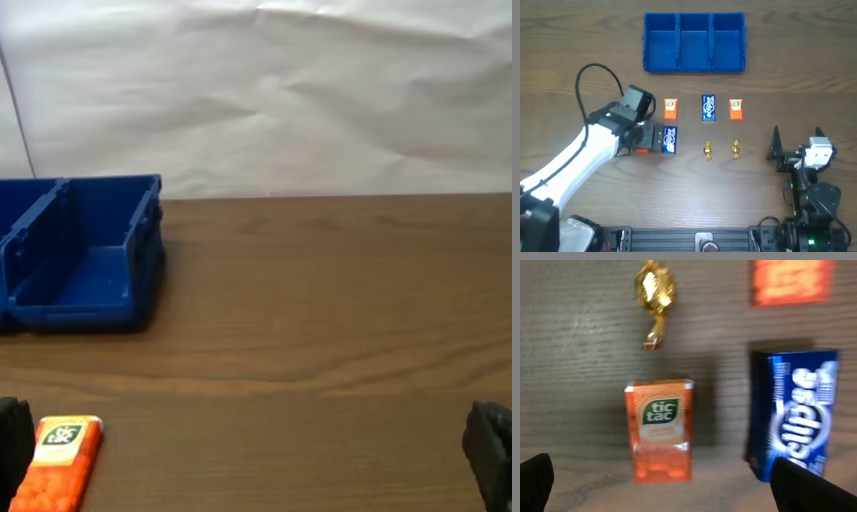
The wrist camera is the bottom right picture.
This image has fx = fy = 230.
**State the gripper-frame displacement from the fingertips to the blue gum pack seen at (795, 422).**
0.074 metres to the right / 0.001 metres up / 0.038 metres forward.

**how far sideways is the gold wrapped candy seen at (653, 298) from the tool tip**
0.006 metres to the left.

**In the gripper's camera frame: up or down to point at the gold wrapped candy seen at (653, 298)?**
Up.

